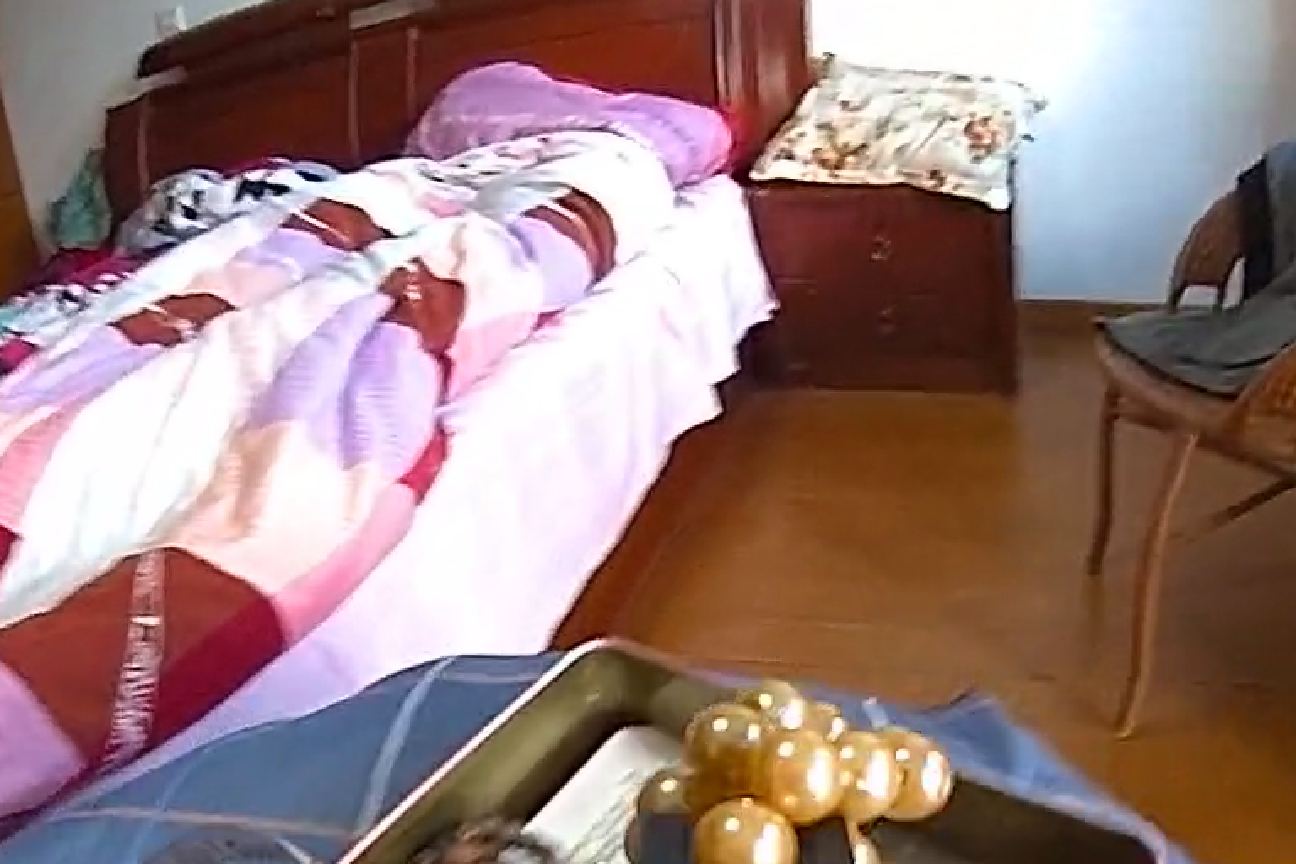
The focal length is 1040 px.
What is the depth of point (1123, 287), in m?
2.245
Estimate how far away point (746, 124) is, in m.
1.988
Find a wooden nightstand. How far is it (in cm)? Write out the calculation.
Pixel: (896, 284)
Edge pixels: (776, 284), (1013, 291)
Span in the image = √((1013 - 776)² + (291 - 284)²) = 237 px
Real span ≈ 48.3 cm
Depth = focal length · real span / span in the image = 1040 · 48.3 / 237 = 211.9 cm
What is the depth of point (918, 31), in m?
2.036
